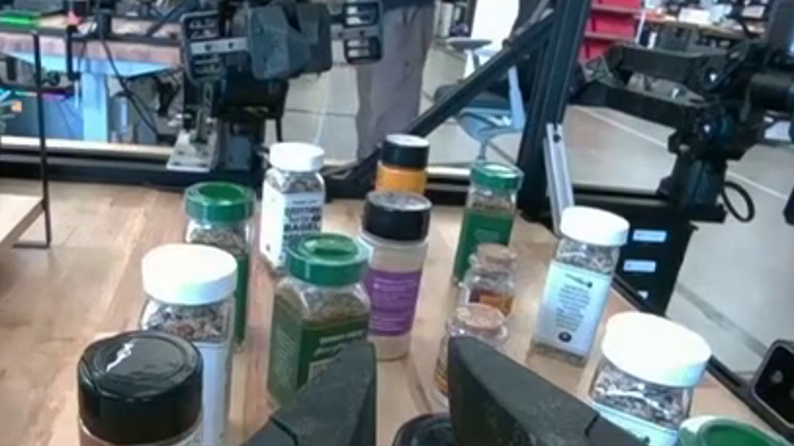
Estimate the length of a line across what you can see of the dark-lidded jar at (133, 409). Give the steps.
Real size ≈ 4.2 cm
Endpoints: (79, 409), (200, 409)
Size in the image = 200 - 79 = 121 px
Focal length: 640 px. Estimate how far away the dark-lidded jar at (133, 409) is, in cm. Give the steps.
Depth = focal length · real size / size in the image = 640 · 4.2 / 121 = 22.2 cm
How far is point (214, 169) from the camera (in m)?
0.738
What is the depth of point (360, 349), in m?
0.100
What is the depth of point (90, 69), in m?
2.032
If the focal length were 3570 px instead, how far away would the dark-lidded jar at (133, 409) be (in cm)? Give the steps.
Depth = focal length · real size / size in the image = 3570 · 4.2 / 121 = 123.9 cm
